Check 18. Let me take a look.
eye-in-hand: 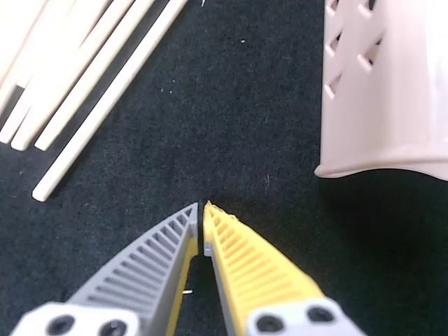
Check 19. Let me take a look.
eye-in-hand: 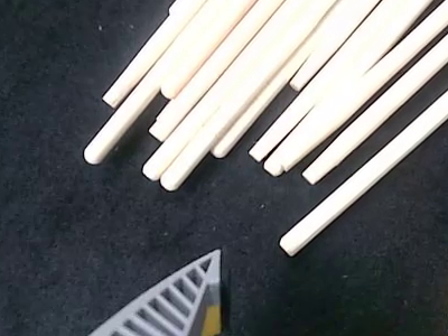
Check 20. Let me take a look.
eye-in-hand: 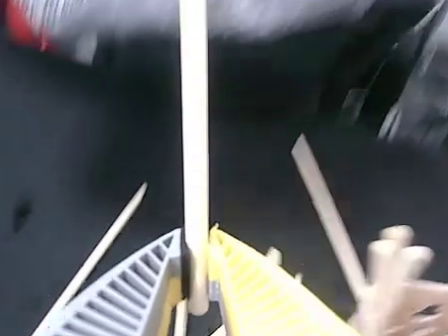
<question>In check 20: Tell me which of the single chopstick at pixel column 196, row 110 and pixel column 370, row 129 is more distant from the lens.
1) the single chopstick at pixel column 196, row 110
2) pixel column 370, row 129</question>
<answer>2</answer>
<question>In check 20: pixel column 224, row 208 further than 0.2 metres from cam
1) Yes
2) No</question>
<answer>1</answer>
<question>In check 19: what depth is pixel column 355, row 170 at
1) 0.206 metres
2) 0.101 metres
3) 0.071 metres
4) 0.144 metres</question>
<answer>4</answer>
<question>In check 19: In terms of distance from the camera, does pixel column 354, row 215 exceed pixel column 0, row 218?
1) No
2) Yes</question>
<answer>1</answer>
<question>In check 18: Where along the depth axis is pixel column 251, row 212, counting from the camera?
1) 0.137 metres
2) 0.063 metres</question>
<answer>1</answer>
